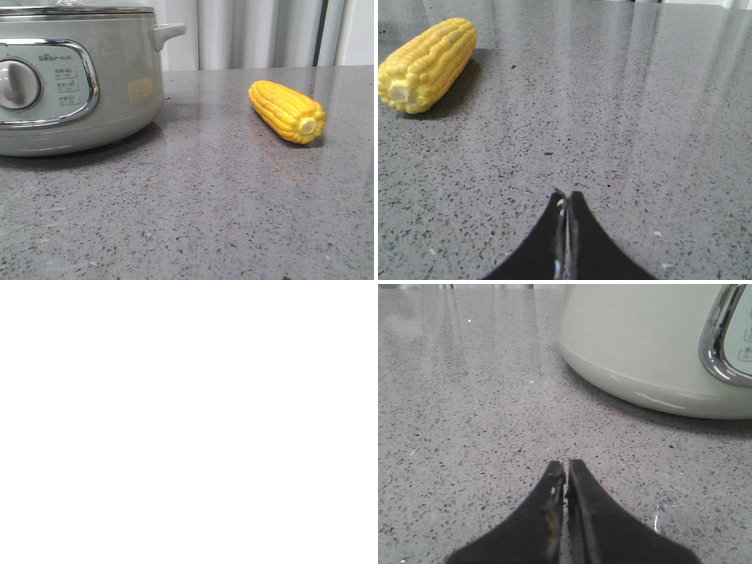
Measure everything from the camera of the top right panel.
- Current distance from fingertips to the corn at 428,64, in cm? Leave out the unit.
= 17.5
